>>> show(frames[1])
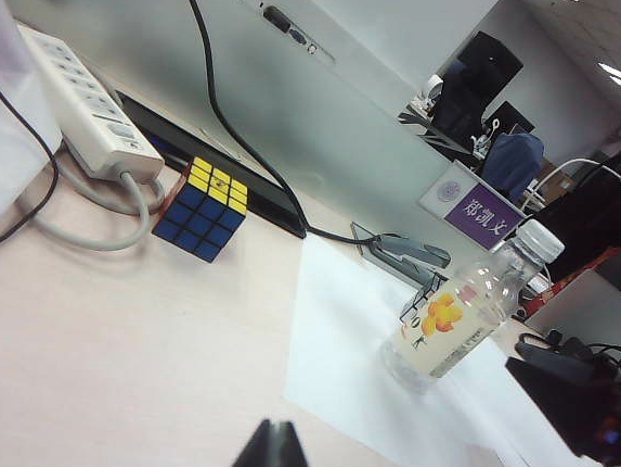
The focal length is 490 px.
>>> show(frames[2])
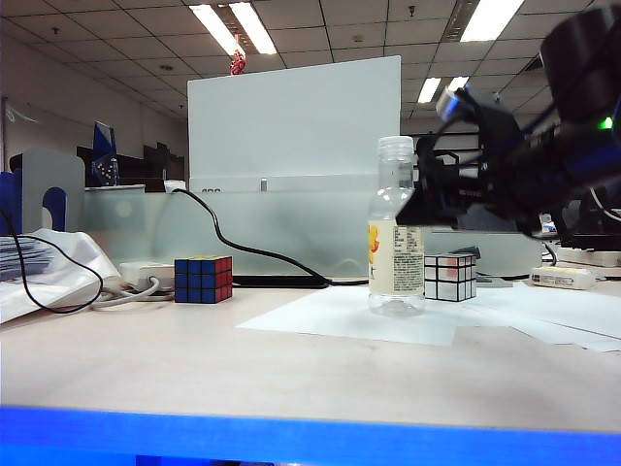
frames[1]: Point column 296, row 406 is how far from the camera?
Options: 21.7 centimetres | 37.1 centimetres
37.1 centimetres
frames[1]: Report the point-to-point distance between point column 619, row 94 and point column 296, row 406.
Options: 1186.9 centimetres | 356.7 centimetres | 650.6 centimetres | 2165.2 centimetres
650.6 centimetres
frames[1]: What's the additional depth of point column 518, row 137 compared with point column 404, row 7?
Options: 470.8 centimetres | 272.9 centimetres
272.9 centimetres
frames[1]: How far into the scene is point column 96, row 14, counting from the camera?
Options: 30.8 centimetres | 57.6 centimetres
57.6 centimetres
